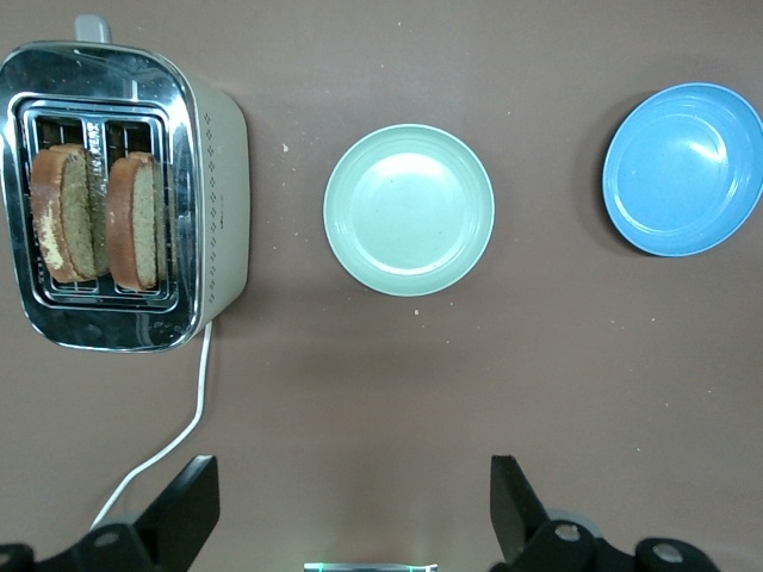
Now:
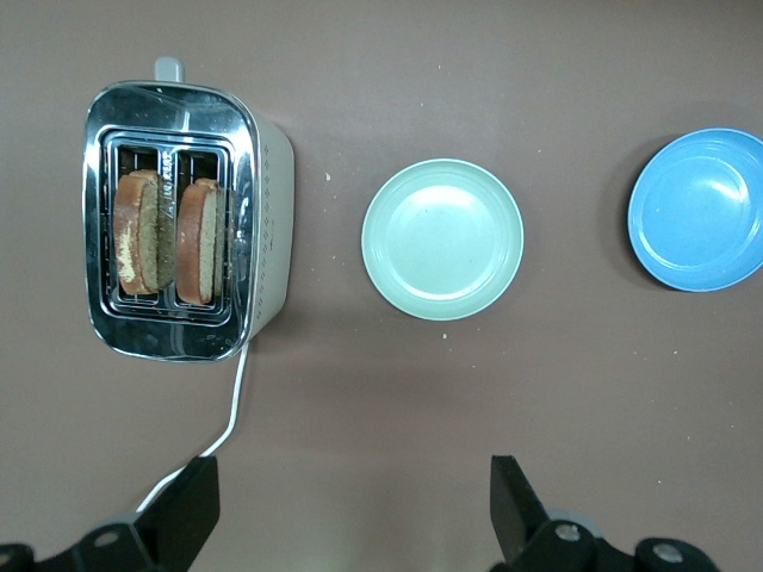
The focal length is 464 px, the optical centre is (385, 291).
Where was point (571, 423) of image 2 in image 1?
[549, 396]
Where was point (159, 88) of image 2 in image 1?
[76, 50]
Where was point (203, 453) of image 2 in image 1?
[169, 445]
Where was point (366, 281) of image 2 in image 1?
[331, 258]
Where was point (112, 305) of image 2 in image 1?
[48, 295]
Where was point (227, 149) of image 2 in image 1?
[160, 118]
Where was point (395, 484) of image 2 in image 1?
[372, 465]
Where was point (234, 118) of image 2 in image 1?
[165, 83]
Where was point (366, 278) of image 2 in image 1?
[331, 254]
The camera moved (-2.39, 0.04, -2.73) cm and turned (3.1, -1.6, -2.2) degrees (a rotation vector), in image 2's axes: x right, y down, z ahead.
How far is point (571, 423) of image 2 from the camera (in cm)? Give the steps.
Same point in image 1: (549, 396)
Lens distortion: small
Without the rotation = (549, 396) rotated by (-3.1, 1.6, 2.2) degrees = (561, 431)
Parallax in x = 561 - 571 = -10 px
Pixels from centre = 561 - 385 = 176 px
Depth = (focal length · move right - pixels from centre · move ahead) / parallax = (464 · (-2.39) - 176 · (-2.73)) / (-10) = (-1108.96 - (-480.48)) / (-10) = -628.48 / (-10) = 62.8 cm
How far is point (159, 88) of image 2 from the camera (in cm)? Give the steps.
Same point in image 1: (76, 50)
Lens distortion: small
Without the rotation = (76, 50) rotated by (-3.1, 1.6, 2.2) degrees = (111, 74)
Parallax in x = 111 - 159 = -48 px
Pixels from centre = 111 - 385 = -274 px
Depth = (focal length · move right - pixels from centre · move ahead) / parallax = (464 · (-2.39) - (-274) · (-2.73)) / (-48) = (-1108.96 - 748.02) / (-48) = -1856.98 / (-48) = 38.7 cm
